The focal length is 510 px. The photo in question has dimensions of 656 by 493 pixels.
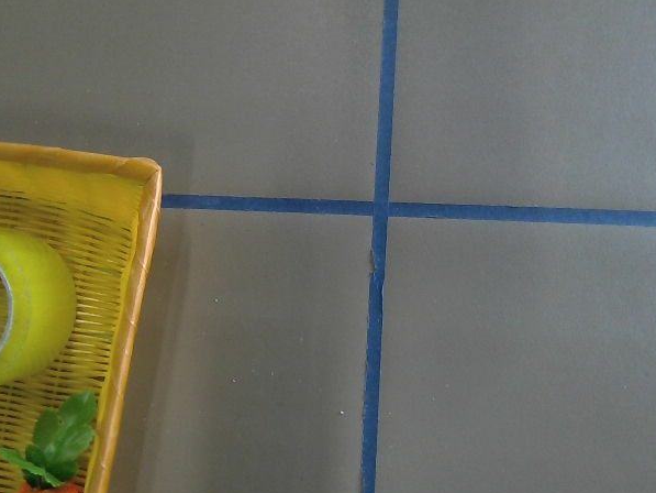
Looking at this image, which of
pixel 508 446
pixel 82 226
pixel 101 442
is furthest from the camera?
pixel 82 226

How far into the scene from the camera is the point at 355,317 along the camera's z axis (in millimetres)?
354

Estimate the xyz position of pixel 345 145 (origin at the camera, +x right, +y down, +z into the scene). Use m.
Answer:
(0.013, -0.072, 0.361)

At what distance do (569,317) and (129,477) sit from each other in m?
0.32

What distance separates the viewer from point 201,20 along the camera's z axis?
376 millimetres

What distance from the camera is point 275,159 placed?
1.198 ft

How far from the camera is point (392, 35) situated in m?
0.36

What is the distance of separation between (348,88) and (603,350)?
0.819 feet

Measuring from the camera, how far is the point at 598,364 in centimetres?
33.7

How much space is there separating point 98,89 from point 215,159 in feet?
0.35

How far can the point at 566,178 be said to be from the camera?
0.35 m

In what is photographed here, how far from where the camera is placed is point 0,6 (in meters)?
0.39

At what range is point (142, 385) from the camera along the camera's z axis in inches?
14.29

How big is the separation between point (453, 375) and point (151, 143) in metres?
0.27

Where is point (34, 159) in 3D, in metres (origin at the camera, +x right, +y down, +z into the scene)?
(-0.181, -0.054, 0.313)

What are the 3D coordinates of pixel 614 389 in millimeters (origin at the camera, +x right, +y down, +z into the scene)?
(190, 94, 335)

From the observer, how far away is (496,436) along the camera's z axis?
0.34 m

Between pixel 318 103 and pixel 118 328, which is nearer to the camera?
pixel 118 328

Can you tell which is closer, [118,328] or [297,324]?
[118,328]

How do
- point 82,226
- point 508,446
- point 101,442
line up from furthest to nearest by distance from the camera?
point 82,226
point 508,446
point 101,442

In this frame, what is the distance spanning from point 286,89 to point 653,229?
0.27m

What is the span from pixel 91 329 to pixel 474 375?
0.882 ft
